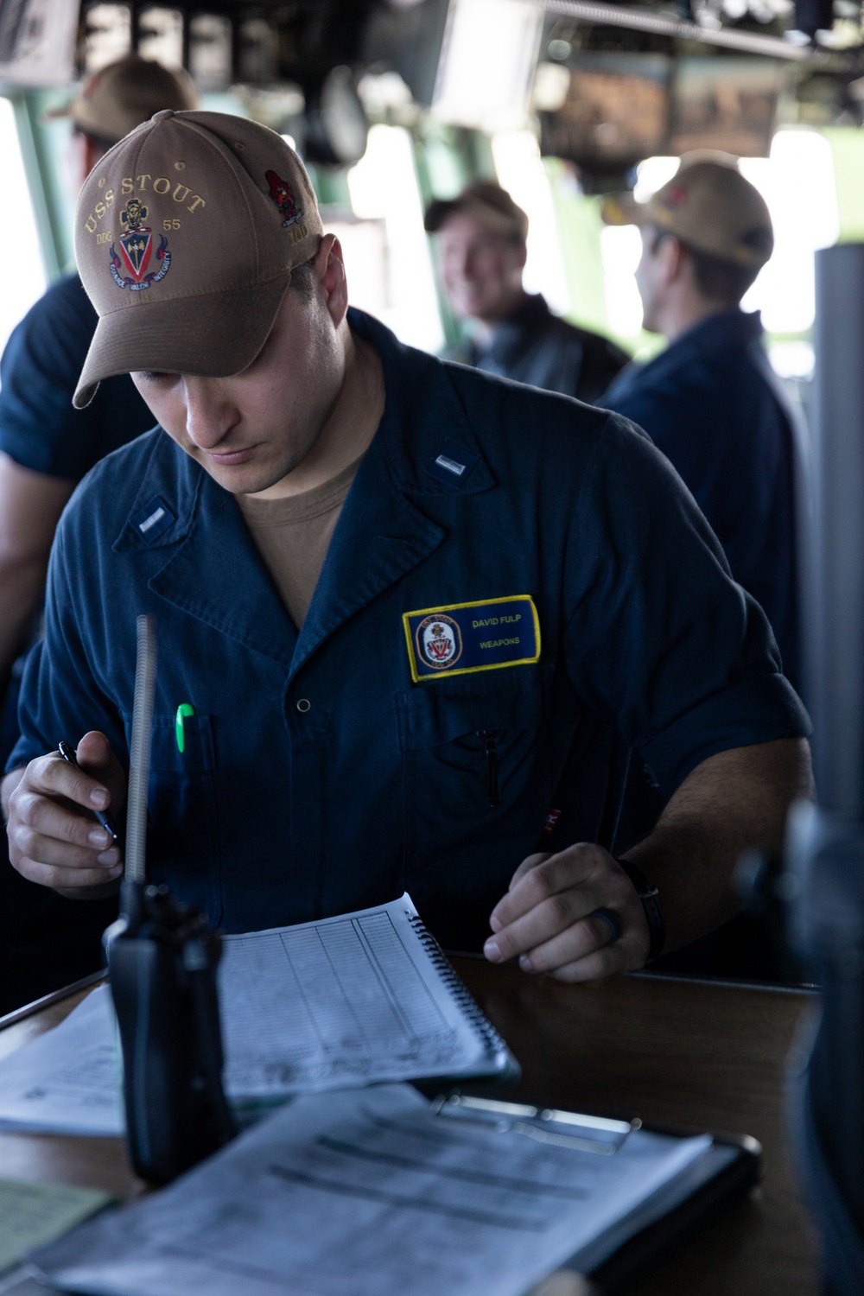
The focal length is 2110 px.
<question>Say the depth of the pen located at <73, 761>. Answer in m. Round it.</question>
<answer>Depth: 1.42 meters.</answer>
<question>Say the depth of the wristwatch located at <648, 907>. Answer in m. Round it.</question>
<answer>Depth: 1.28 meters.</answer>
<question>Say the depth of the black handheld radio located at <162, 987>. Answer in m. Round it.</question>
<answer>Depth: 1.00 meters.</answer>
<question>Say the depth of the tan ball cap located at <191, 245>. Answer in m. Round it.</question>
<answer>Depth: 1.41 meters.</answer>
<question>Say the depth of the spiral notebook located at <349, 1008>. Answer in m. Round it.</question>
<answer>Depth: 1.17 meters.</answer>
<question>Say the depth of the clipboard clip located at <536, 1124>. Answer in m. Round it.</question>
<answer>Depth: 1.03 meters.</answer>
